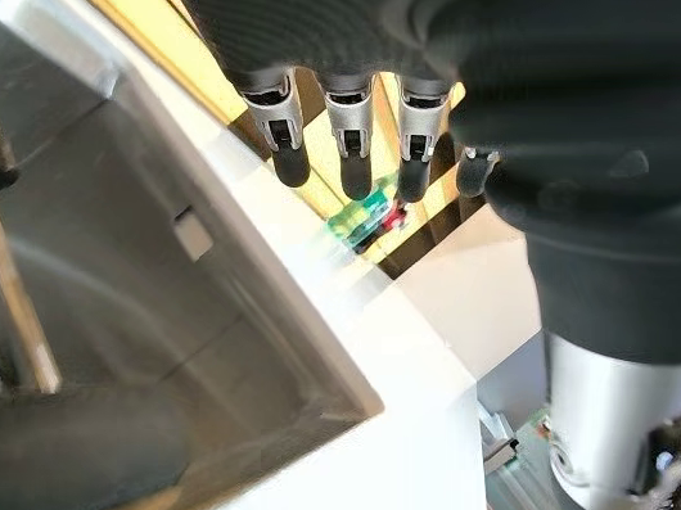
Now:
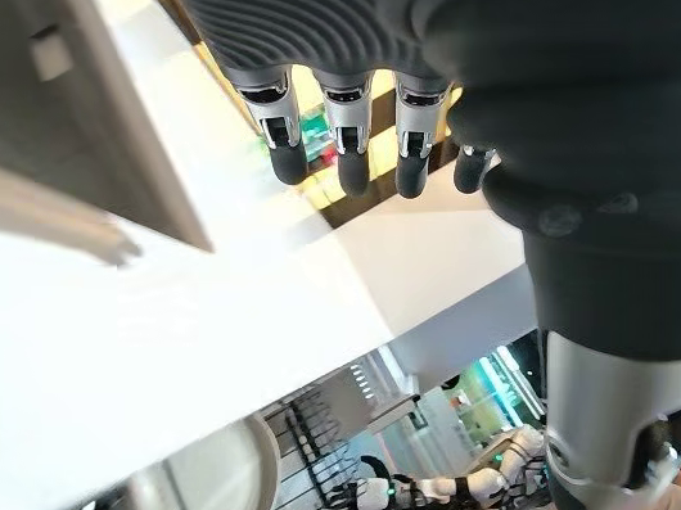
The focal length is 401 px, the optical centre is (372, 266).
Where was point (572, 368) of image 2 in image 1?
on the gripper
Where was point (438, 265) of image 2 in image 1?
[505, 299]
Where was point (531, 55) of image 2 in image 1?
on the gripper
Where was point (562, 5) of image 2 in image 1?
on the gripper
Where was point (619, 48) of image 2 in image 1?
on the gripper
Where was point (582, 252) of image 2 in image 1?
on the gripper
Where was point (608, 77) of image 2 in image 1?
on the gripper
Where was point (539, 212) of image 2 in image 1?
on the gripper
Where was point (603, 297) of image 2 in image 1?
on the gripper
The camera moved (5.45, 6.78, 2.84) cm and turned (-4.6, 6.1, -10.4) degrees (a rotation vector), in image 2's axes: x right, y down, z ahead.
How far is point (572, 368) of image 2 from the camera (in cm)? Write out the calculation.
Same point in image 1: it moves with the camera, so can't triangulate
Depth by eye ≈ 9.8 cm
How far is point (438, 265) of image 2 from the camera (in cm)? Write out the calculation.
Same point in image 1: (505, 299)
Lens distortion: small
Without the rotation = (505, 299) rotated by (4.6, -6.1, 10.4) degrees = (454, 285)
Parallax in y = 285 - 265 = 20 px
Pixels from centre = 285 - 266 = 19 px
Depth = (focal length * move down - pixels from centre * move ahead) / parallax = (401 * 6.78 - 19 * 2.84) / 20 = (2718.78 - 53.96) / 20 = 2664.82 / 20 = 133.2 cm
